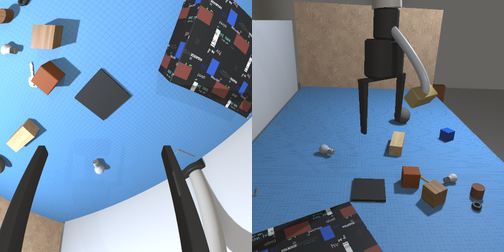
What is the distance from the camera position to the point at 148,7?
0.187 m

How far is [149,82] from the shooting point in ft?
0.894

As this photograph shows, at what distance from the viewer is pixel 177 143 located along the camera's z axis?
1.243 ft

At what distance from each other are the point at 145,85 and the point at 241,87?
0.195 metres

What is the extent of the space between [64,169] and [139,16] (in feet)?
1.493

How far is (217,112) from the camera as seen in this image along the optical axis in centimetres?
32.7

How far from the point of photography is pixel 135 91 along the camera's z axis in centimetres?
28.3

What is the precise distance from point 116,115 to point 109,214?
56.2 cm

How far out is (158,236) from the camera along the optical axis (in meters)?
0.392

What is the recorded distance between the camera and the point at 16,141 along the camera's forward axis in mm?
297

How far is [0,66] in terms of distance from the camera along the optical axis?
21.1 centimetres

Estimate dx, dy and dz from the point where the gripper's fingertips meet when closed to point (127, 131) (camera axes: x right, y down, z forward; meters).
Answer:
(0.020, -0.005, 0.236)

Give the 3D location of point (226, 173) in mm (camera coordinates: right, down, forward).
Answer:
(314, 147, 362)

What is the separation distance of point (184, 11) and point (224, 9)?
0.227 feet

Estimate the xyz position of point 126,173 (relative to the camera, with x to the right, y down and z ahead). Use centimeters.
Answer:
(0.3, 14.8, 44.4)

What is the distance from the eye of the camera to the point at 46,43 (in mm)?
176

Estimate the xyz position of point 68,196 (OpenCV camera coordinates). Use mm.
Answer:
(-247, 312, 546)

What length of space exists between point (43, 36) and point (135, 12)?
0.507 feet

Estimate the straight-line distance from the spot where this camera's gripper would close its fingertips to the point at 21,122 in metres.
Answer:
0.316

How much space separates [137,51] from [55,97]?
187 mm
